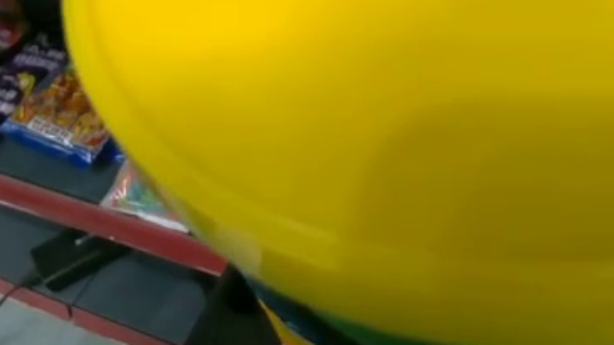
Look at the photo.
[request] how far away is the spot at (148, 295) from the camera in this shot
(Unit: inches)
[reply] 44.1
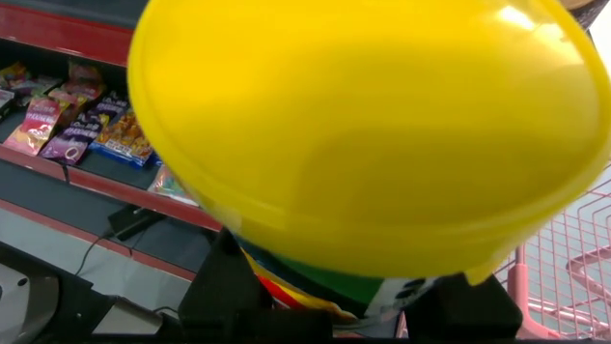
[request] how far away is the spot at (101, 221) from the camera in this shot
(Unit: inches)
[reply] 43.1
